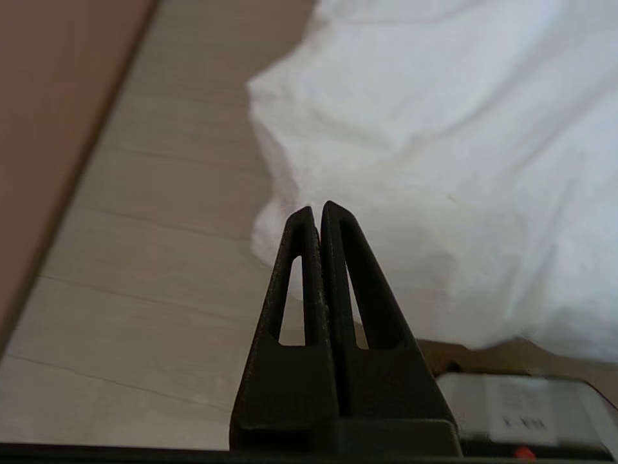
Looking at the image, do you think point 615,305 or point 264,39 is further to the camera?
point 264,39

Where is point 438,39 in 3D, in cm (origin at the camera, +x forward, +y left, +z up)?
(47.3, -14.5, 21.4)

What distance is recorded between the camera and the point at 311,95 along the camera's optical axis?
0.484 m

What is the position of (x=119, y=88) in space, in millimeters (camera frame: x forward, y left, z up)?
(1202, 558, 424)

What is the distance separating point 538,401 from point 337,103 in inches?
23.64

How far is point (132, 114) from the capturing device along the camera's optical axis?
1173 millimetres

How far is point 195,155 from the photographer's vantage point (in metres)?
1.134

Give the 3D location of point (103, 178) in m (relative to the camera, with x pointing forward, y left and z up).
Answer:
(1.101, 0.554, 0.144)

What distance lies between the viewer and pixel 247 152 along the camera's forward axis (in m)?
1.145

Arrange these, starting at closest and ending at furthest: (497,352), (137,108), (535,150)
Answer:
(535,150)
(497,352)
(137,108)

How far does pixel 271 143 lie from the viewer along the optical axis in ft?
1.660

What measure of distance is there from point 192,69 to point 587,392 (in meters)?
1.225

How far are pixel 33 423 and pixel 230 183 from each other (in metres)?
0.747

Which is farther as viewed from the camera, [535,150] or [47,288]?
[47,288]

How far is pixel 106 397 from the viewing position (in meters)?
0.942

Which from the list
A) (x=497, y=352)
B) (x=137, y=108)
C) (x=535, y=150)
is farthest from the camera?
(x=137, y=108)

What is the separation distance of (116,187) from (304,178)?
2.607ft

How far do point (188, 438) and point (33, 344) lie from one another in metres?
0.450

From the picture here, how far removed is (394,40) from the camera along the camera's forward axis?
48.0 cm

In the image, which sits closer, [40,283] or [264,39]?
[40,283]

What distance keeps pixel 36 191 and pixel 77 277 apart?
0.230m

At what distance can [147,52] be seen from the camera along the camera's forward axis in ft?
4.105

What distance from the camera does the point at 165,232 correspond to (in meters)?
1.053
